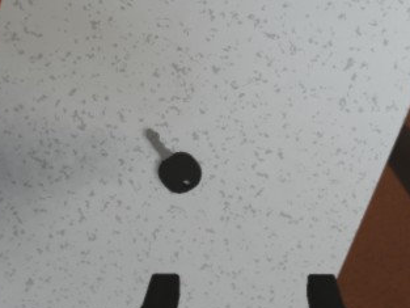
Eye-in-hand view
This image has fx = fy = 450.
1. Measure how far point [330, 245] and the key at [176, 166] are from each other. (Unit: mm)
103 mm
2. How far is the key at [176, 166] from me, looking through this camera? (Unit: mm)
255 mm
3. Guess how far point [319, 100] is from the lens. (Unit: mm)
234 mm
4. Compute the depth of point [323, 6] in camera coordinates. (Unit: mm)
216 mm
5. dist point [62, 134] to point [323, 6]? (Unit: mm)
157 mm
6. How much distance lies between point [319, 100] and point [91, 28], point to point? (Unit: mm)
125 mm
7. What's the camera's distance to point [91, 28]? (Unit: mm)
235 mm
8. For this image, determine the depth of point [239, 130]. (Unit: mm)
246 mm
